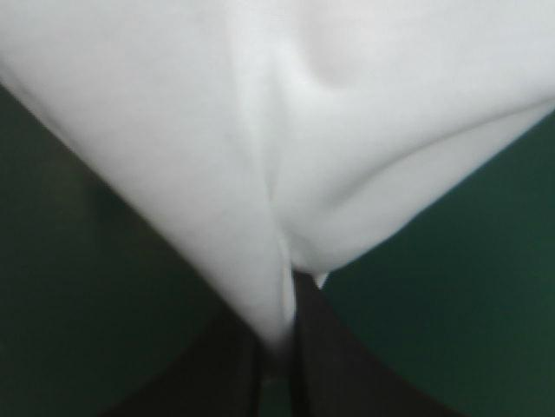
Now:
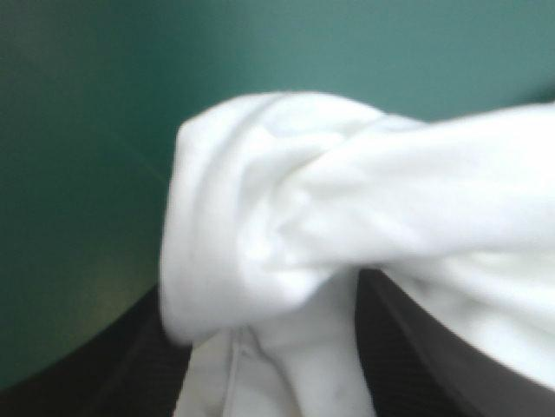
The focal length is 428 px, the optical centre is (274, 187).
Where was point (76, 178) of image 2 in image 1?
out of view
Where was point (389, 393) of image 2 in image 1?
on the gripper
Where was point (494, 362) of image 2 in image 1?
on the gripper
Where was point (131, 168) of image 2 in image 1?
out of view
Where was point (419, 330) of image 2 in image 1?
on the gripper
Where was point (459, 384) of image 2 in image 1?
on the gripper
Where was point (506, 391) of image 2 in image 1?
on the gripper
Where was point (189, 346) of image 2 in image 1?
on the gripper
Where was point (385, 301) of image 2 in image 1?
on the gripper
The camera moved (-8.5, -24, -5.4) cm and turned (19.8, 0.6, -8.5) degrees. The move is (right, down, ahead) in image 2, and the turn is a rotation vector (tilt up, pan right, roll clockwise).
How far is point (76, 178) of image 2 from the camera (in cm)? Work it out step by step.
Same point in image 1: out of view, so can't triangulate
Depth ~ 14.0 cm
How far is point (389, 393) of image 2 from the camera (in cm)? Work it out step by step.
Same point in image 1: it moves with the camera, so can't triangulate
Depth ~ 9.3 cm
